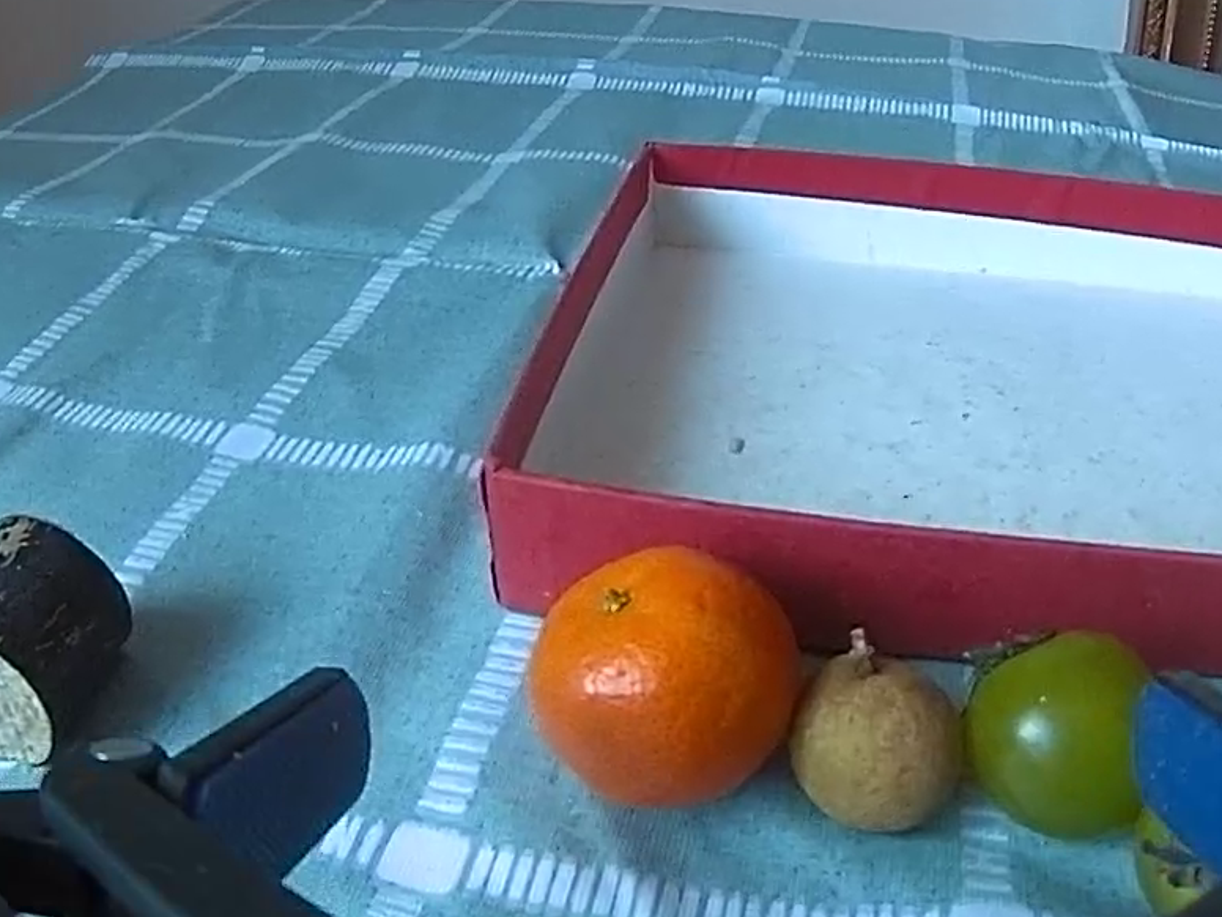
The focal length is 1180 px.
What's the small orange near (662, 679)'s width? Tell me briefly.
It measures about 4.0 cm.
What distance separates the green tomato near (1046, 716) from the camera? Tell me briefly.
It's about 16.9 cm away.
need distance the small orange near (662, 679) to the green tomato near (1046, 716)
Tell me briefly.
Straight line: 5.8 cm.
